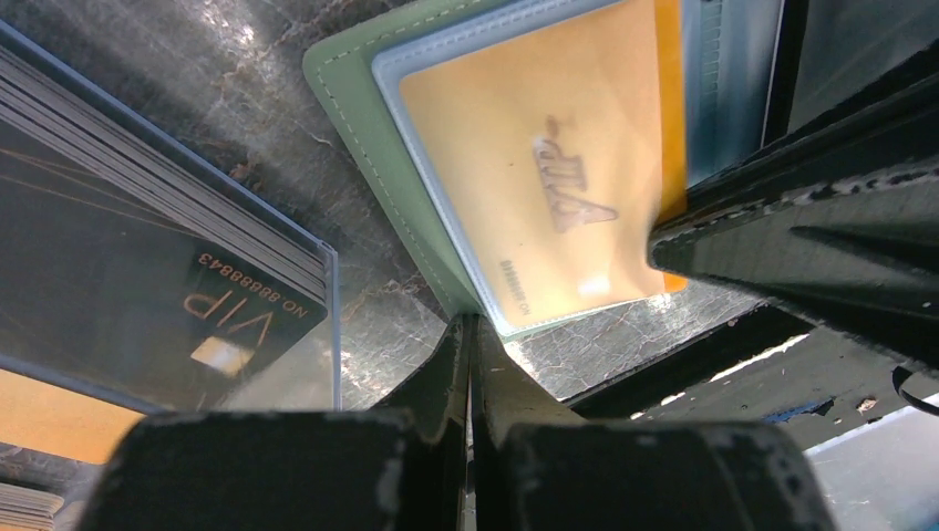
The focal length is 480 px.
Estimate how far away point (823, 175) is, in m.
0.084
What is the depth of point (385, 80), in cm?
9.6
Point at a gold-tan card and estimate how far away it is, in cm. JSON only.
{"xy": [546, 115], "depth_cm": 10.3}
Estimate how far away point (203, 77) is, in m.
0.095
